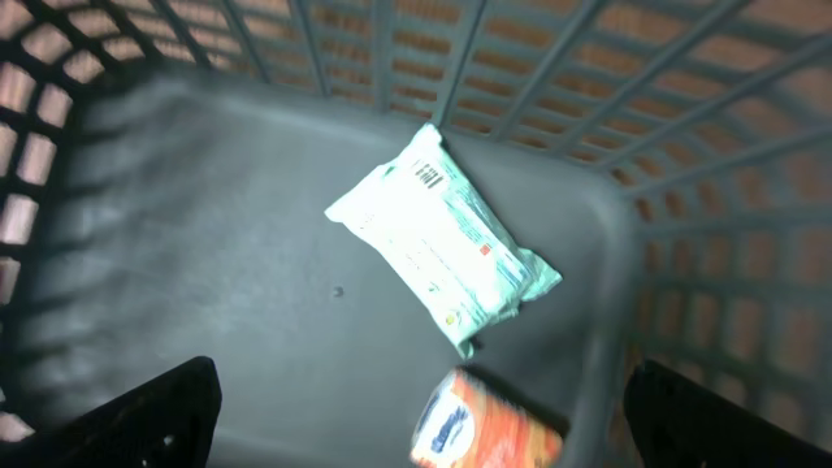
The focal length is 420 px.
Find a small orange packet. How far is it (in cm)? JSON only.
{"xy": [477, 433], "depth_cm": 24.2}
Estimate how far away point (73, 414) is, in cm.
24.8
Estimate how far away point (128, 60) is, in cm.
25.0
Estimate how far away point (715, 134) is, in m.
0.187
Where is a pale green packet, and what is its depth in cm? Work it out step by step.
Location: (414, 209)
Edge pixels: (377, 167), (506, 317)
Span in the image = √((506 - 377)² + (317 - 167)²) = 198 px
Physical span ≈ 12.1 cm
Distance from the camera = focal length × physical span / span in the image = 420 × 12.1 / 198 = 25.7 cm
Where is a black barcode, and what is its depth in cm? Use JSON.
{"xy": [429, 176], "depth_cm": 25.5}
